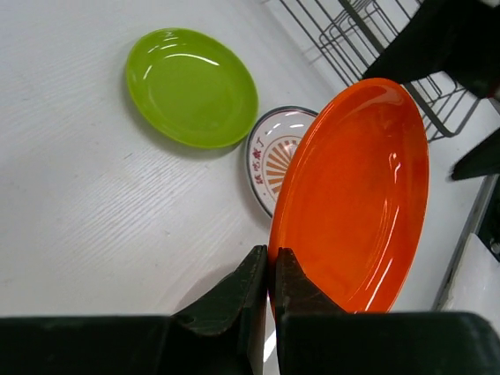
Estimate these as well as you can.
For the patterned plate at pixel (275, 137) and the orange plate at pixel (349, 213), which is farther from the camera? The patterned plate
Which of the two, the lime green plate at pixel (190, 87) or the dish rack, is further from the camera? The dish rack
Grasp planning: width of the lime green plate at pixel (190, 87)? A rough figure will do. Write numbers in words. Fifteen centimetres
